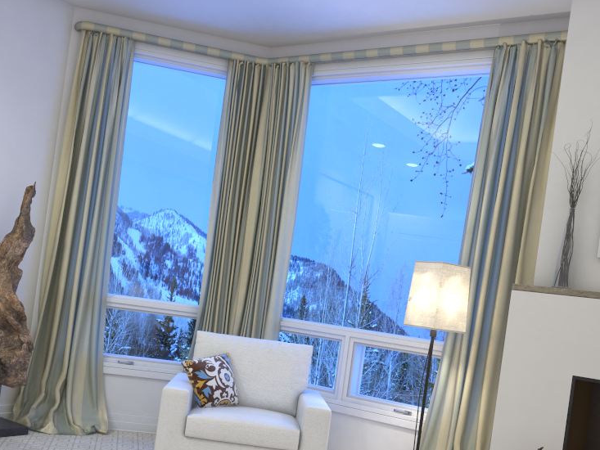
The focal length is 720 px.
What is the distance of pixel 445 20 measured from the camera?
157 inches

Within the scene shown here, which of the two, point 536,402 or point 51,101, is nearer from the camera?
point 536,402

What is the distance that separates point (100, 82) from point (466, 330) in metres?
2.56

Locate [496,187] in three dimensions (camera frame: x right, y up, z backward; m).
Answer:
(0.99, 0.18, -3.77)

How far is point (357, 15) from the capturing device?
4052 mm

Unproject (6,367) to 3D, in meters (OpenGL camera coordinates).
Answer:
(-1.56, -0.75, -3.72)

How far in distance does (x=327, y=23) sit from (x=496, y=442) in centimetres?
245

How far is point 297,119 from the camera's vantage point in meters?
4.45

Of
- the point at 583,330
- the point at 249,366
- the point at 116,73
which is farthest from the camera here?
the point at 116,73

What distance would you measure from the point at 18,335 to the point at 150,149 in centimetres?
142

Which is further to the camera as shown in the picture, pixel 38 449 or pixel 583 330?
pixel 38 449

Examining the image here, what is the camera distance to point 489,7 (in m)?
3.77

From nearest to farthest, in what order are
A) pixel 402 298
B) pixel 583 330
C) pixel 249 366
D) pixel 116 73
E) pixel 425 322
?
pixel 583 330
pixel 425 322
pixel 249 366
pixel 402 298
pixel 116 73

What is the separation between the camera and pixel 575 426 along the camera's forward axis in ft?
10.3

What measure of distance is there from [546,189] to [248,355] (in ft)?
5.43

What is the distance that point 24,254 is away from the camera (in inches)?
164

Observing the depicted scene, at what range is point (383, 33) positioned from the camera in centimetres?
427

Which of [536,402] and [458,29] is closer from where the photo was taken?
[536,402]

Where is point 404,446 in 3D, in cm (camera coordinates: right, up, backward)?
(56, -118, -382)

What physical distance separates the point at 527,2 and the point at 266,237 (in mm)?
1896

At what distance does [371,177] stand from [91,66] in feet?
5.86

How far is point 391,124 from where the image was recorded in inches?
168

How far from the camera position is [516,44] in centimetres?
382
